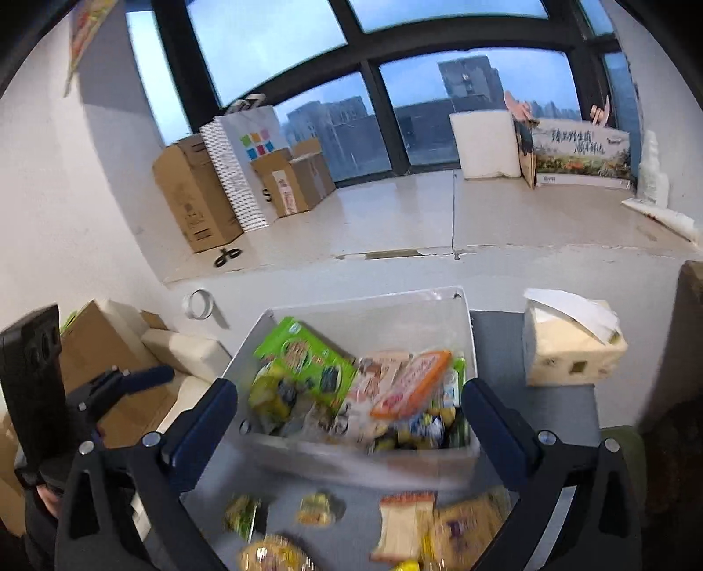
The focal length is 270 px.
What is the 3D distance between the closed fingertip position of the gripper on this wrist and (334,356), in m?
0.25

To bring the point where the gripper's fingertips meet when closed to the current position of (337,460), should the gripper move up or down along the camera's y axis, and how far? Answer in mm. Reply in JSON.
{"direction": "down", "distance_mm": 94}

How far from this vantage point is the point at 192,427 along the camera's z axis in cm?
7.1

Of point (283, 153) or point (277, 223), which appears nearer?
point (283, 153)

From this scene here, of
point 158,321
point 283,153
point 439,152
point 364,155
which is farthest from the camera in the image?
point 158,321

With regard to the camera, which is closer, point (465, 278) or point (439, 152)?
point (465, 278)

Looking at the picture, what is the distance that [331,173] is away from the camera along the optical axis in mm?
934

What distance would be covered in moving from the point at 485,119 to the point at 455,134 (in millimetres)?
91

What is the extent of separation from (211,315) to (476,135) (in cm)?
89.4

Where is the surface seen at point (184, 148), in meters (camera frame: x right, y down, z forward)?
(-0.489, -0.470, 0.606)

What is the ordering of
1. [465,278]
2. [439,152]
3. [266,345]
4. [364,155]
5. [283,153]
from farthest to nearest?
[364,155] > [439,152] > [283,153] > [465,278] > [266,345]

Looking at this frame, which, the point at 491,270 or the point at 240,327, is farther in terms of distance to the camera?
the point at 240,327

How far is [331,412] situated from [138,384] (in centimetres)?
23.1

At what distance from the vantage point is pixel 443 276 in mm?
399

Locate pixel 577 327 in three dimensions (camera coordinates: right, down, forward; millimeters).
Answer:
(266, 27, 226)

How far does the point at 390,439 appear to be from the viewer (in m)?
0.24

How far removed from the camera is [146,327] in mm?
1128

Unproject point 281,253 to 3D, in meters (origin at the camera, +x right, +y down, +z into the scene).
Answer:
(-0.138, -0.108, 0.560)

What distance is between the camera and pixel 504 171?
1.765 ft

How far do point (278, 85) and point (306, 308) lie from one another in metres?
0.89

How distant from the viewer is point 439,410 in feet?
0.88

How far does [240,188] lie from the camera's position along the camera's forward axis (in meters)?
0.73

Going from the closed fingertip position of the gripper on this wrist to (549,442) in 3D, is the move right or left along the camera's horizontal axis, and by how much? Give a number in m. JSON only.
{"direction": "right", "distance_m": 0.063}

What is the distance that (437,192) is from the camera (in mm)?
584

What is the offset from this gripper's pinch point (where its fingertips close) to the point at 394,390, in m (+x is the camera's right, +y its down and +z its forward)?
(0.054, 0.064, 0.169)

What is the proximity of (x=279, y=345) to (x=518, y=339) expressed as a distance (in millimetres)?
344

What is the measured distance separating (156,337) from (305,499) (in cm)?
112.1
